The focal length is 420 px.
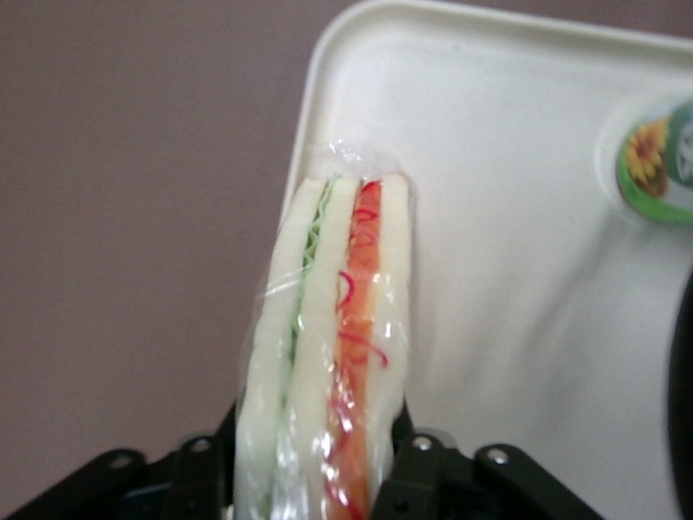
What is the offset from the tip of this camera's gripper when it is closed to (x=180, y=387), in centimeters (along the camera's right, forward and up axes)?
(-8.0, 6.4, -1.3)

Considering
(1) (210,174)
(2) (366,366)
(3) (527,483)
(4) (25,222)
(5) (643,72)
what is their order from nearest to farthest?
1. (3) (527,483)
2. (2) (366,366)
3. (5) (643,72)
4. (1) (210,174)
5. (4) (25,222)

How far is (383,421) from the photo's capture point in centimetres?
11.1

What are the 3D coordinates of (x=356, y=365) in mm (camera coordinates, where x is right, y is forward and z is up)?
(2, 116, -29)

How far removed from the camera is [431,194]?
184mm

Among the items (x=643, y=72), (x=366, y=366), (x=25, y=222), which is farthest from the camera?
(x=25, y=222)

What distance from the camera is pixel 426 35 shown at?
177mm

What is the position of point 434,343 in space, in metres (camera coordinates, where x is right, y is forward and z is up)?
(0.038, 0.192, -0.038)

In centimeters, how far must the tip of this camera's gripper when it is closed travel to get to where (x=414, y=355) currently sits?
5.6

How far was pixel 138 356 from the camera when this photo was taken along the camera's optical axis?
0.221 meters

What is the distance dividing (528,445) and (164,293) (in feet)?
0.631

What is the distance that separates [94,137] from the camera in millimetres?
211

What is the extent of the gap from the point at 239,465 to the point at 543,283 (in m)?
0.142

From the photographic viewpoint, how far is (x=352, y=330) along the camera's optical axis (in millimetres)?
122

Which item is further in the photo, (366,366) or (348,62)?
(348,62)

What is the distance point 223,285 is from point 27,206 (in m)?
0.119

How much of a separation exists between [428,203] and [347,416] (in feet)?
0.352

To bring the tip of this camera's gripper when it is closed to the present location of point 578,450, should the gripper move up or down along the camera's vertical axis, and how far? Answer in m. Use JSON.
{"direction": "down", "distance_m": 0.033}

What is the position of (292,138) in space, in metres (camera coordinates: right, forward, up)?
(-0.027, 0.195, 0.057)

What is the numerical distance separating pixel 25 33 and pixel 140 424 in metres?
0.212

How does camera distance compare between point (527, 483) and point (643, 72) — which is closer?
point (527, 483)

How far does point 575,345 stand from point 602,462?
2.20 inches

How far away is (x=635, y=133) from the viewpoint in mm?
164

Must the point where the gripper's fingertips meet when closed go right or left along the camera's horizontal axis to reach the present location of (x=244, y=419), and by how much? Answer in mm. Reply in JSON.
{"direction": "left", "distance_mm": 18}

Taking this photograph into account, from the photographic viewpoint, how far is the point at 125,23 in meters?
0.202

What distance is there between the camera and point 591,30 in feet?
0.547

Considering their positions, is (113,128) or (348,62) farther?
(113,128)
